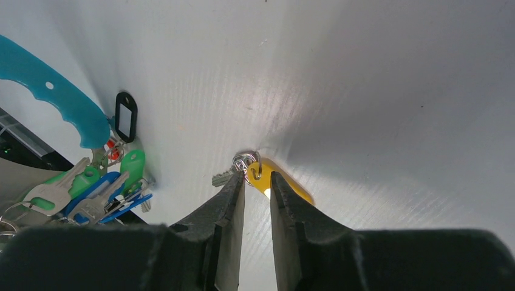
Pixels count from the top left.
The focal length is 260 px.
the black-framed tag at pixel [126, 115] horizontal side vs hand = left
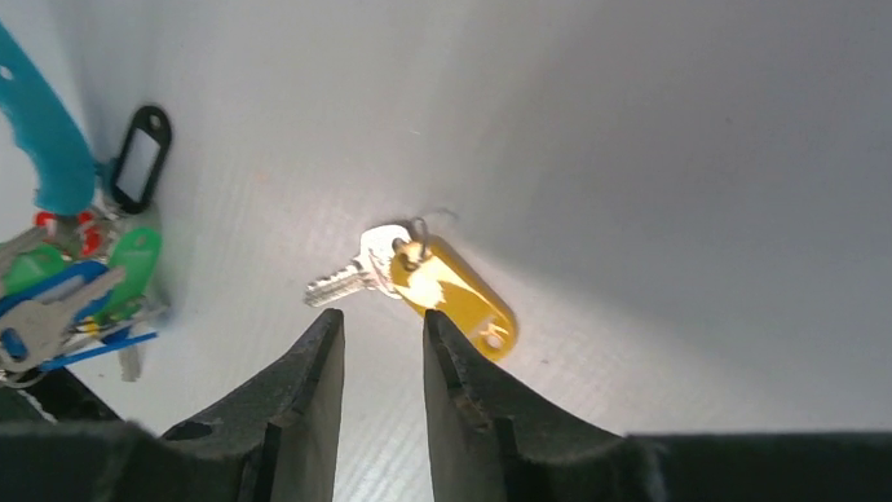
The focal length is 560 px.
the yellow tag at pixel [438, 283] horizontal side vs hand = right
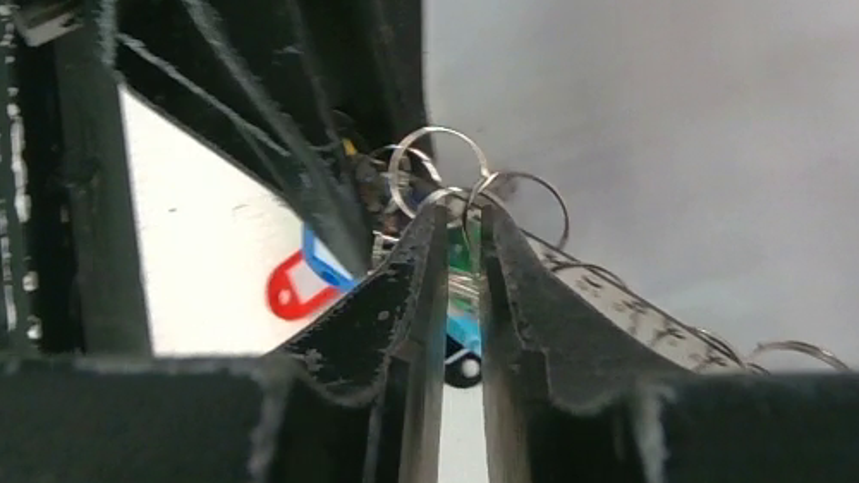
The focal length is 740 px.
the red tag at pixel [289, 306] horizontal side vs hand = left
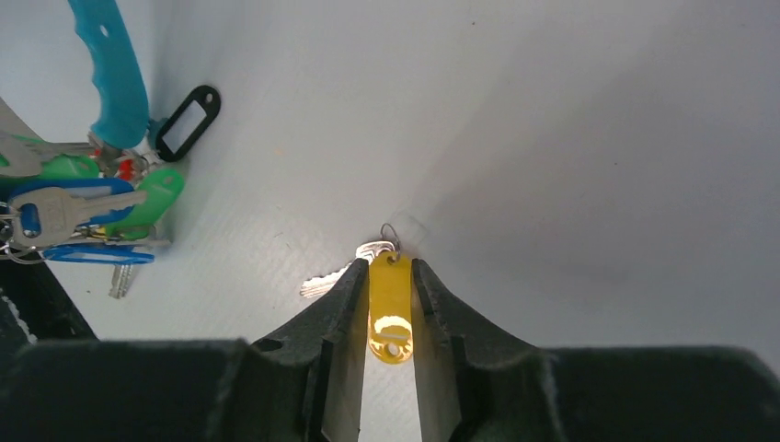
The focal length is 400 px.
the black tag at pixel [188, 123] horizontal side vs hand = left
